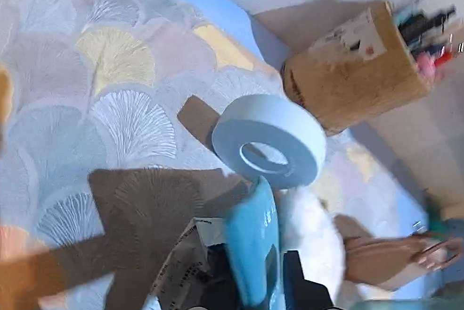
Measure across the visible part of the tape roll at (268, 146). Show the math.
Real size ≈ 6.2 cm
Edge pixels: (218, 119), (324, 160)
Apparent size = √((324 - 218)² + (160 - 119)²) = 114 px
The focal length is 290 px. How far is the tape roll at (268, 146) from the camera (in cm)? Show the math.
Distance = focal length × real size / apparent size = 290 × 6.2 / 114 = 15.8 cm
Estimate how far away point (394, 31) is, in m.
0.180
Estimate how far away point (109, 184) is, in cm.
13.2
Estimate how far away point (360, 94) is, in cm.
21.9
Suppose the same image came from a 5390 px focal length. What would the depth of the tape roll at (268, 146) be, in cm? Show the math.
Distance = focal length × real size / apparent size = 5390 × 6.2 / 114 = 293.1 cm
